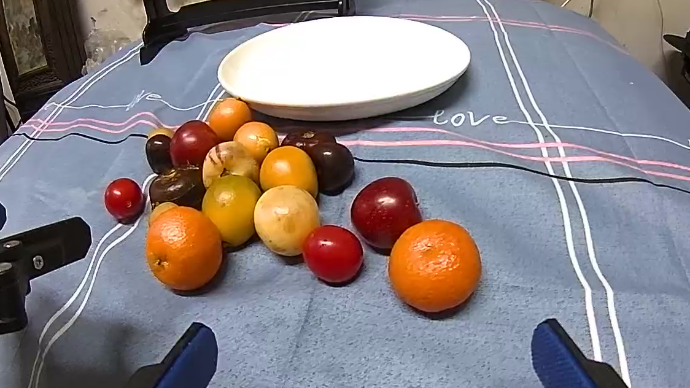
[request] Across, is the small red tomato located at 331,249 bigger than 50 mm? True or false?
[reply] false
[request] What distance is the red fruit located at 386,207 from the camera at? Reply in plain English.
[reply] Looks like 194 mm.
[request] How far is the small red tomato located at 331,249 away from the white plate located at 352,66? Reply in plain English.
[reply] It comes to 268 mm.
